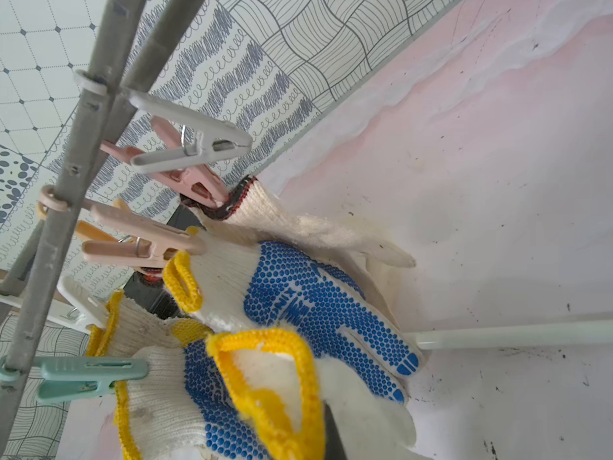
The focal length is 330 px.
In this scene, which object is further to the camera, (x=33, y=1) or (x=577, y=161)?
(x=33, y=1)

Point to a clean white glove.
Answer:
[376, 438]

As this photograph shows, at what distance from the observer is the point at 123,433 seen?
0.634 ft

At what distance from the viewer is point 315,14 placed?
44.4 centimetres

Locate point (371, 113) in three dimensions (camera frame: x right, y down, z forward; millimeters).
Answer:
(86, -144, 445)

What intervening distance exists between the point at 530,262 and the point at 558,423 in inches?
3.99

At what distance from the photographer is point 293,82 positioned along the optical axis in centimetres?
51.0

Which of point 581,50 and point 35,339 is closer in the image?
point 35,339

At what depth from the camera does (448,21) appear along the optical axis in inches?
16.42

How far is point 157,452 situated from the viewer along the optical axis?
19.1 cm

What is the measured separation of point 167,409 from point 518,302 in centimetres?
25.5

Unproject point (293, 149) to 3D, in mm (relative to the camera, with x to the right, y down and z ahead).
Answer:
(-22, -122, 538)

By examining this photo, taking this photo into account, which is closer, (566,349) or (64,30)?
(566,349)

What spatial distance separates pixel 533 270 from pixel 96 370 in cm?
30.9

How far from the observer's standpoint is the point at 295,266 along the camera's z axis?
21.7 cm

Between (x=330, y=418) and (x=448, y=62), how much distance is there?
410 millimetres

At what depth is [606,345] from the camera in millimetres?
207

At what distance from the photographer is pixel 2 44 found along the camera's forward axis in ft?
1.413
